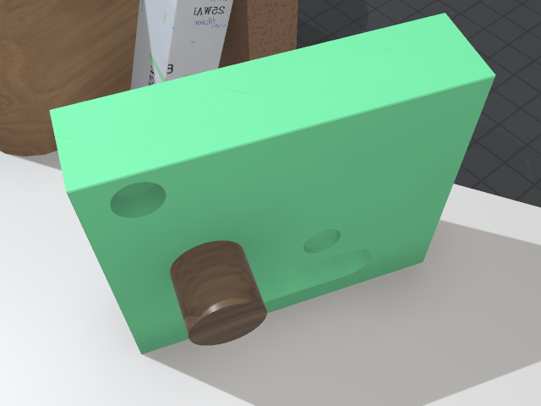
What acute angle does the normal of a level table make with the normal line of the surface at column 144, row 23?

74°

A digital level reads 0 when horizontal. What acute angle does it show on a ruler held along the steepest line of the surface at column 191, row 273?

31°

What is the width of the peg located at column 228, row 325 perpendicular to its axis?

37 millimeters

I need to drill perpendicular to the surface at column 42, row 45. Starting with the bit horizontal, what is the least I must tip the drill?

0°

